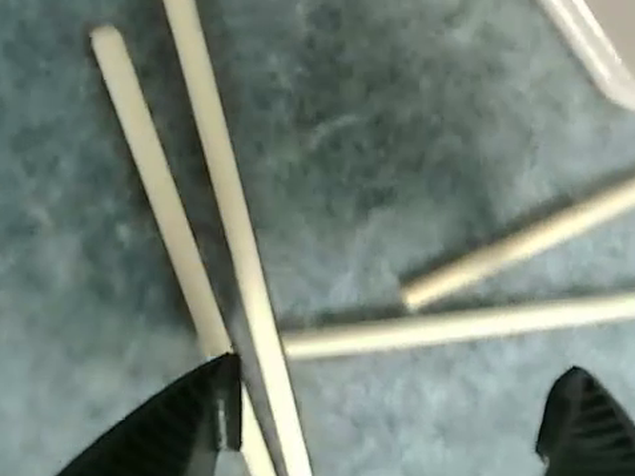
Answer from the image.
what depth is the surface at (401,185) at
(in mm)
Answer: 148 mm.
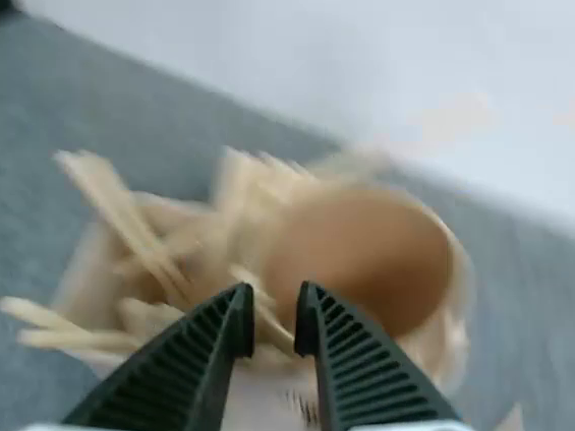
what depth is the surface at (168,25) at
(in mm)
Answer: 517 mm.
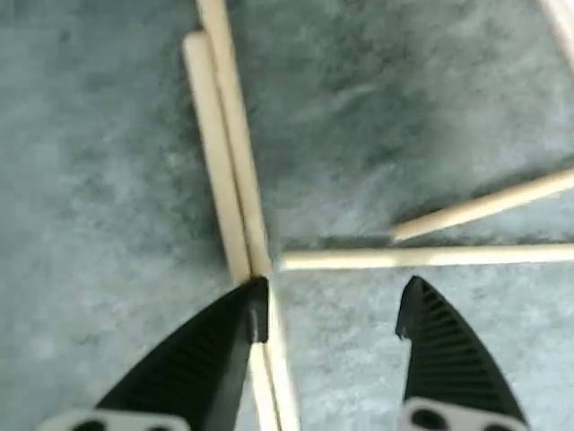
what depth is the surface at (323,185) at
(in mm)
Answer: 129 mm.
